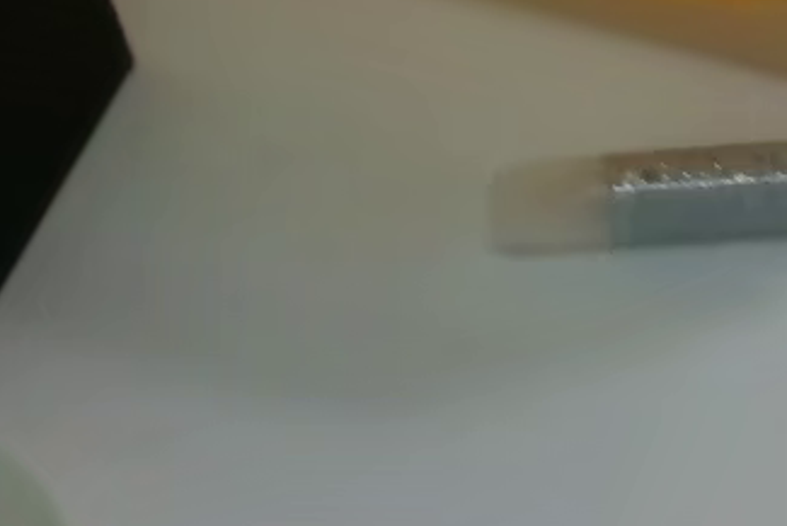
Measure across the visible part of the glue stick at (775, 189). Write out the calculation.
Real size: about 1.7 cm
Edges: (772, 142), (779, 241)
Size in the image = sqrt((779 - 772)^2 + (241 - 142)^2) = 99 px
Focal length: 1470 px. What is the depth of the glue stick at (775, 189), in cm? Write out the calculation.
Depth = focal length * real size / size in the image = 1470 * 1.7 / 99 = 25.2 cm
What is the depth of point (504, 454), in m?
0.237
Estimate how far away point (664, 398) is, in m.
0.238
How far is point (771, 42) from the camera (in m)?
0.270
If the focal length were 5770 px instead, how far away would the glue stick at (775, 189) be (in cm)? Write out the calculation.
Depth = focal length * real size / size in the image = 5770 * 1.7 / 99 = 99.1 cm
